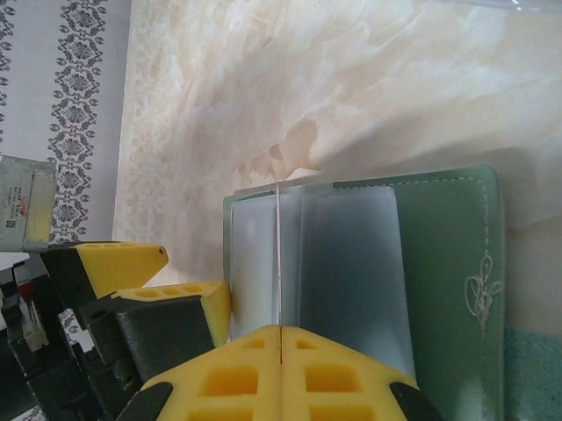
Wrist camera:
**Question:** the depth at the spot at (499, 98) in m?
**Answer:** About 0.094 meters

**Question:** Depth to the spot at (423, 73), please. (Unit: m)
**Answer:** About 0.114 meters

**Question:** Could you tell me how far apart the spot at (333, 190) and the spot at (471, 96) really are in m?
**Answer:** About 0.058 meters

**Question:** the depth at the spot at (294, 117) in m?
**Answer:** About 0.173 meters

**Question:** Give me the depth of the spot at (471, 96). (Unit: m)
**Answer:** About 0.100 meters

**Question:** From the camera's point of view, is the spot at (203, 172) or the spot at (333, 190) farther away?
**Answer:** The spot at (203, 172)

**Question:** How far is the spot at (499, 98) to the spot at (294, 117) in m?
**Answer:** About 0.097 meters

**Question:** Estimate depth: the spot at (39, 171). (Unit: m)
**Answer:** About 0.154 meters

